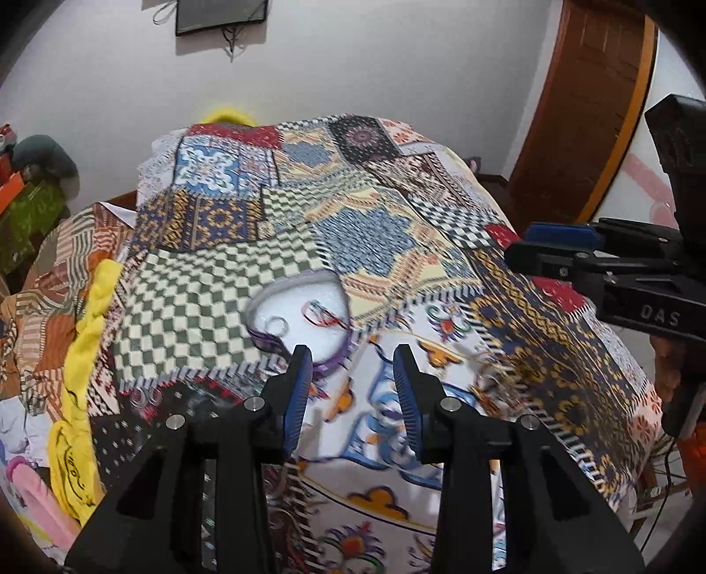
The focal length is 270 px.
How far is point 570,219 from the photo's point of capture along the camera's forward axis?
1336mm

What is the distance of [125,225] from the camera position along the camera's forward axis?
0.596 metres

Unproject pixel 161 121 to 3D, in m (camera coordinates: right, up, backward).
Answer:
(-0.909, 0.771, -0.861)

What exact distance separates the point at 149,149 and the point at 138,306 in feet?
4.086

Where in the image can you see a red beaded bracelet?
(324,316)

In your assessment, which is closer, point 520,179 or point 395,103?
point 395,103

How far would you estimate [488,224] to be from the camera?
40.8 cm

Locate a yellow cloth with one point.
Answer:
(88, 336)

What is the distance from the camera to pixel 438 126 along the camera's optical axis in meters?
1.454

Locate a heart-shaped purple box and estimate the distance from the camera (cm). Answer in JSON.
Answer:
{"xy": [291, 285], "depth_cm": 26.6}

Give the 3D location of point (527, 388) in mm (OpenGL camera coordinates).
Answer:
(150, -90, -188)

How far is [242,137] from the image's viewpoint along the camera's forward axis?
538mm

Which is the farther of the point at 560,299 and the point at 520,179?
the point at 520,179

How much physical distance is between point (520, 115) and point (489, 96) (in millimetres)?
408

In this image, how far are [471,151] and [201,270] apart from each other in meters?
1.981

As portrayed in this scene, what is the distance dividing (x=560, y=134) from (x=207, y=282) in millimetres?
2141

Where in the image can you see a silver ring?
[276, 326]

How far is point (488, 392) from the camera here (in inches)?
7.40

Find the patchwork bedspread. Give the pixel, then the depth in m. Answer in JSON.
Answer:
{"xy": [198, 309], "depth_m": 0.252}

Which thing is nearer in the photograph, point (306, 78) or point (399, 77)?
point (306, 78)

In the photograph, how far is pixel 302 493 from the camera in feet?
0.475

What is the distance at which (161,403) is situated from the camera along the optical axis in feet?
0.617

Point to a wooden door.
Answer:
[587, 111]
